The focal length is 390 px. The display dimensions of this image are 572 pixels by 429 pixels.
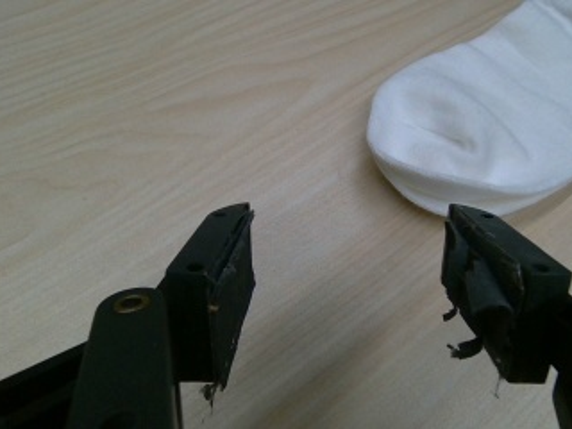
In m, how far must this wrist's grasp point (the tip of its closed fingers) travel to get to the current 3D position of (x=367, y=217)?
0.037

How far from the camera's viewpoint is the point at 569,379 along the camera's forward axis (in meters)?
0.064

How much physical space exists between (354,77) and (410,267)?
98 millimetres

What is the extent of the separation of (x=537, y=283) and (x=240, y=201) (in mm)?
106

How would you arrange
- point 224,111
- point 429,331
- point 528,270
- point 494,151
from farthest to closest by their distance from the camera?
point 224,111 → point 494,151 → point 429,331 → point 528,270

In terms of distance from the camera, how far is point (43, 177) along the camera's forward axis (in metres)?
0.154

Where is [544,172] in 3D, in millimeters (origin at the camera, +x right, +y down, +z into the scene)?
(104, -17, 148)

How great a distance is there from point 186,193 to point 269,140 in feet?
0.133

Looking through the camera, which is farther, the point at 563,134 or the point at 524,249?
the point at 563,134

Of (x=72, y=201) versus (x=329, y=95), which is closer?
(x=72, y=201)

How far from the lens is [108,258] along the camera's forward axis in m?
0.138

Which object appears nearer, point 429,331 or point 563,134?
point 429,331

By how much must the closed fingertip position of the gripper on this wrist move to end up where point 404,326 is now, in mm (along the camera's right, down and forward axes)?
(21, 29, 13)

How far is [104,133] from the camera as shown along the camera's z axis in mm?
165

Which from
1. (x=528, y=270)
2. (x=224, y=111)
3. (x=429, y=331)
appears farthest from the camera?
(x=224, y=111)

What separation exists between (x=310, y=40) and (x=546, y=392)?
18.1cm

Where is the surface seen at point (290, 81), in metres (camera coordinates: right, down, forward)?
(0.002, -0.063, 0.182)

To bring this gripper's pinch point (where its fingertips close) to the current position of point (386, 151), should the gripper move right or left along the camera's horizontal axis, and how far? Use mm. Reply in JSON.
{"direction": "right", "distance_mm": 19}

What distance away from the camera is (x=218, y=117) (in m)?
0.171

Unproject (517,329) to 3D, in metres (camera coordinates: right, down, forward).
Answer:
(0.043, 0.021, 0.069)

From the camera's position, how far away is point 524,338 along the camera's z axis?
6.9 cm

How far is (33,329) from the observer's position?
0.413 ft

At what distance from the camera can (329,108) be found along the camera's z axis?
174 mm

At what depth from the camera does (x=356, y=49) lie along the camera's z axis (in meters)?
0.196

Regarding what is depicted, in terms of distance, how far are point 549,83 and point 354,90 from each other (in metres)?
0.093

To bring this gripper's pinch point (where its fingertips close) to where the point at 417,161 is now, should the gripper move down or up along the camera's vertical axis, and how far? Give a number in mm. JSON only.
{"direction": "up", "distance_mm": 27}

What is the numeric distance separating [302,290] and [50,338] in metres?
0.079
